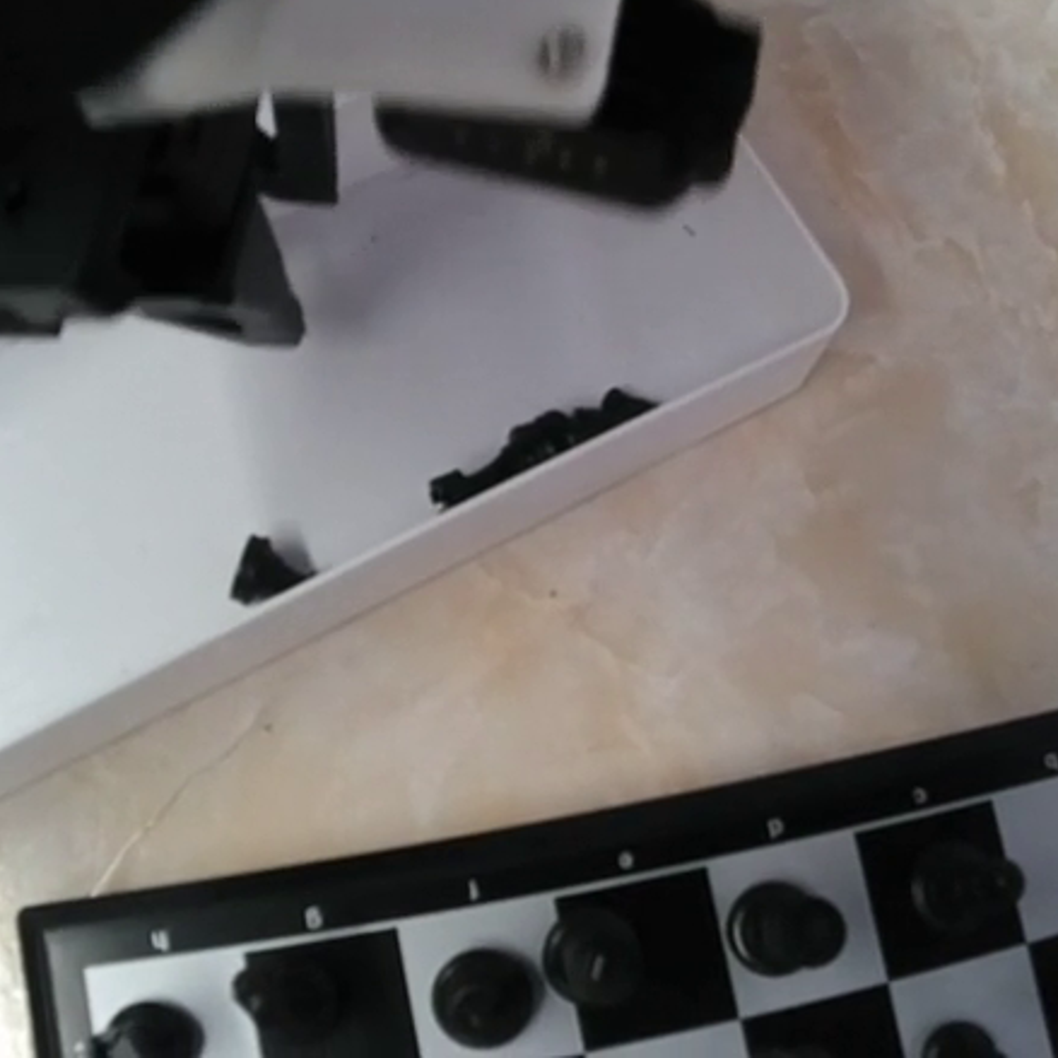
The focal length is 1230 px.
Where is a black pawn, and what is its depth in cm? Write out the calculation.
Pixel: (965, 888)
Opposite edges: (967, 844), (967, 933)
Apparent size = 933 - 844 = 89 px
Physical size ~ 1.9 cm
Depth = focal length * physical size / apparent size = 1230 * 1.9 / 89 = 26.3 cm
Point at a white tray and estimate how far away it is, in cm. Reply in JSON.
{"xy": [71, 490], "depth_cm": 27.1}
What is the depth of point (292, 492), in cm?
27.5
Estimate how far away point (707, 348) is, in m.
0.296
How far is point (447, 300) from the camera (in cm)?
29.4
